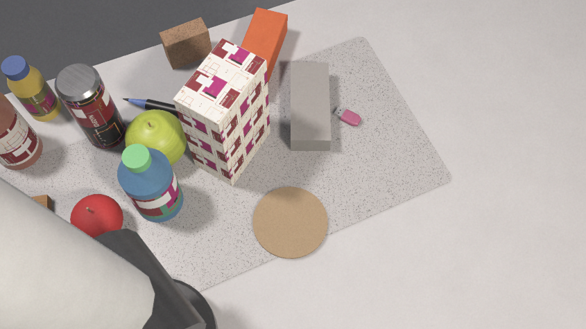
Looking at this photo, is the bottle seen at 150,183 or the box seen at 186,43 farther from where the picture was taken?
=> the box
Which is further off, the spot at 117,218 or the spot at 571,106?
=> the spot at 571,106
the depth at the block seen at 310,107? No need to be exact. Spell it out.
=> seventy-eight centimetres
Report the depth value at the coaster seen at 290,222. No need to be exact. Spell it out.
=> seventy-four centimetres
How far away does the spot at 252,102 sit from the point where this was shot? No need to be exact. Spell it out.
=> sixty-seven centimetres
